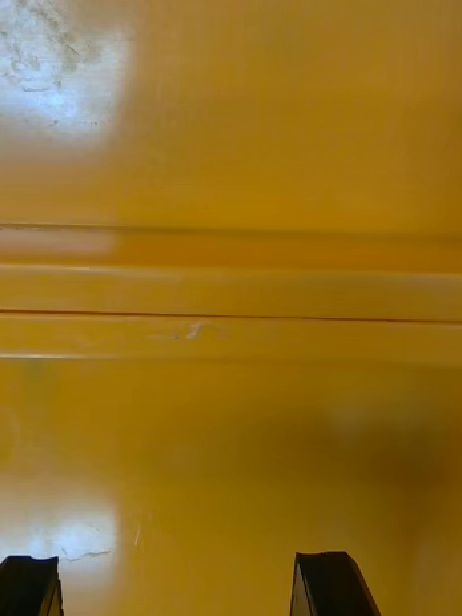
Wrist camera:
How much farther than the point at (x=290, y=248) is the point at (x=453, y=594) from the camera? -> 3.0 in
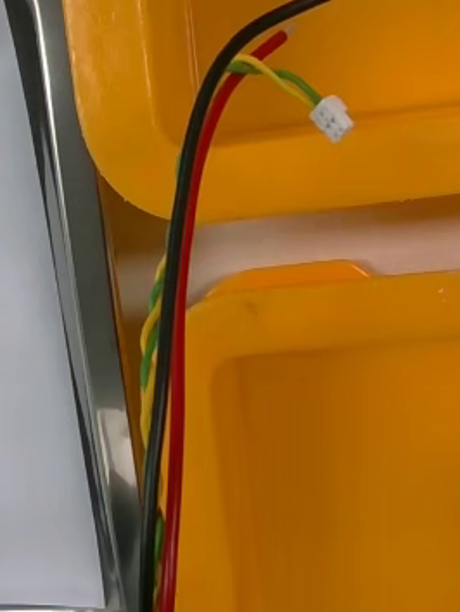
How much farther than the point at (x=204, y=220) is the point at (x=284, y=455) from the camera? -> 3.3 in
